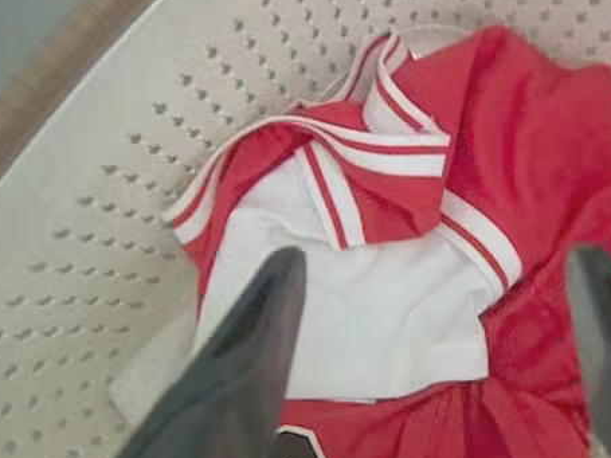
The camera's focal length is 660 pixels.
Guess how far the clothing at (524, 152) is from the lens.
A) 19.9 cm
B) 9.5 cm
A
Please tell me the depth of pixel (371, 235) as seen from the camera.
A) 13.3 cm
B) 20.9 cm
B
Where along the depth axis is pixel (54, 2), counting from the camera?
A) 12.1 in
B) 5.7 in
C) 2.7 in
A
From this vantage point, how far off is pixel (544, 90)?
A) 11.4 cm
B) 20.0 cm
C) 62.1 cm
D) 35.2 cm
B
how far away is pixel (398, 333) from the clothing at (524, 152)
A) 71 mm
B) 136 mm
A
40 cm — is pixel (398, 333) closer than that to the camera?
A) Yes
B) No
A
